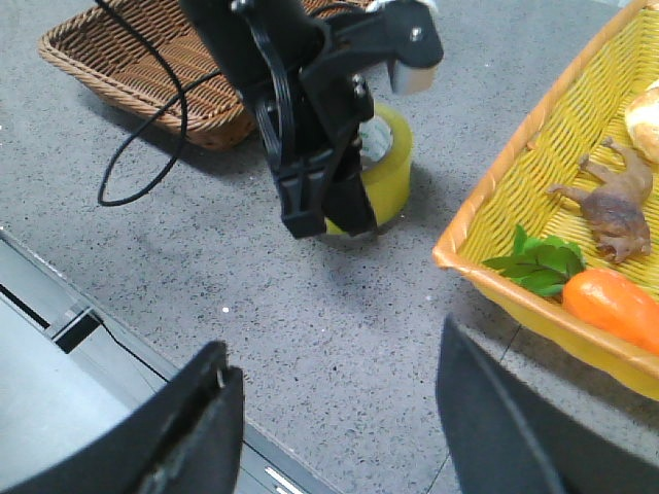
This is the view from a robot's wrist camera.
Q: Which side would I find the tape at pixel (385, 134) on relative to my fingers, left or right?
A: right
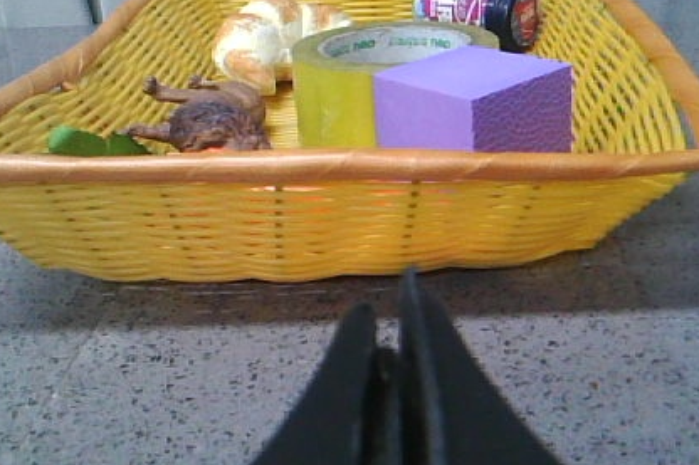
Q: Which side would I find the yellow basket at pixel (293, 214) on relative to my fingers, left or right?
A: left
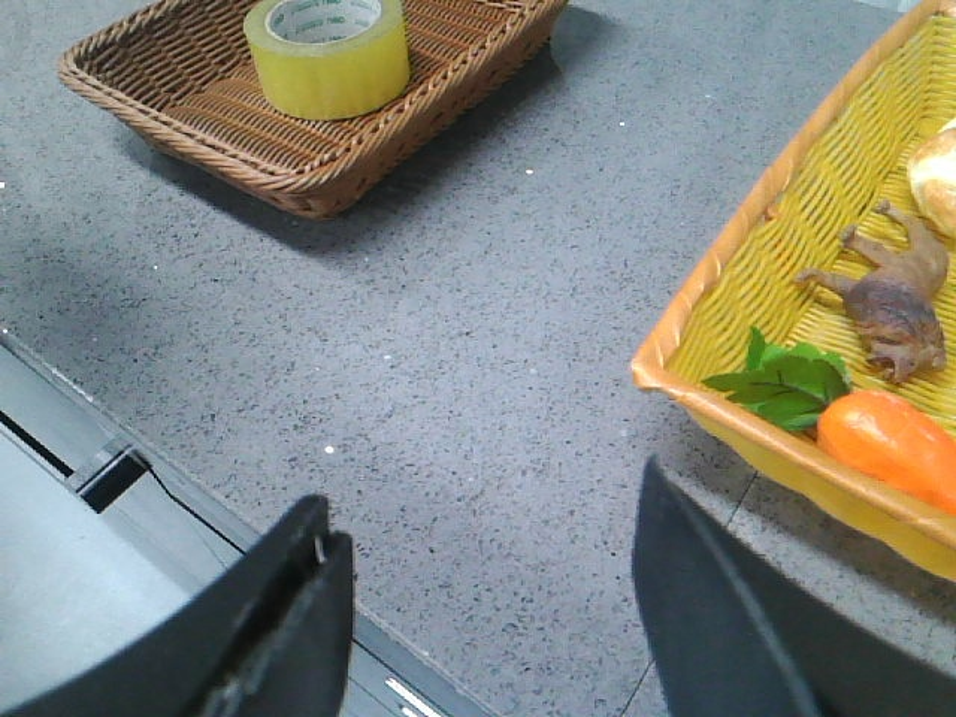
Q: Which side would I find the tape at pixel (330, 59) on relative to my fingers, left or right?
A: left
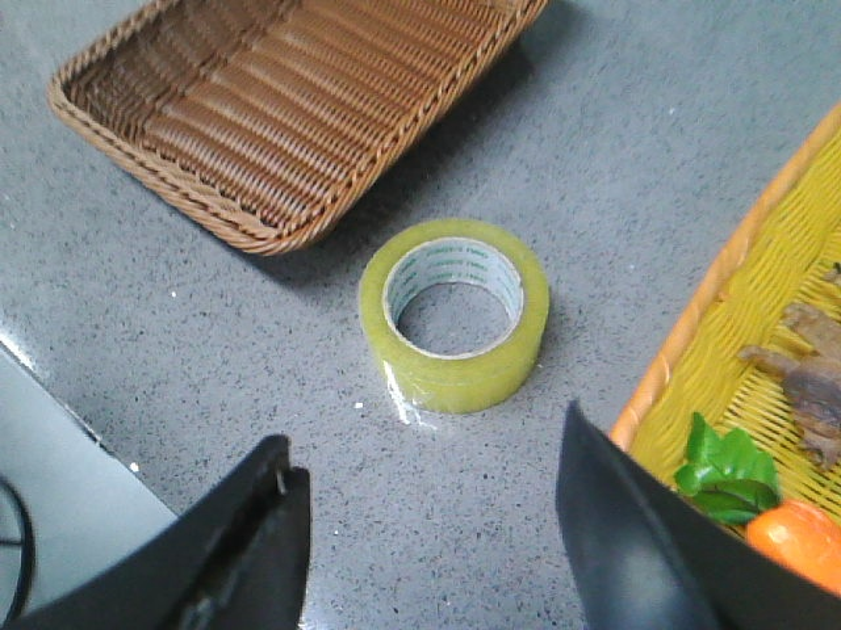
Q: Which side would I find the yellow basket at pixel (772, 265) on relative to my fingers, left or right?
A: right
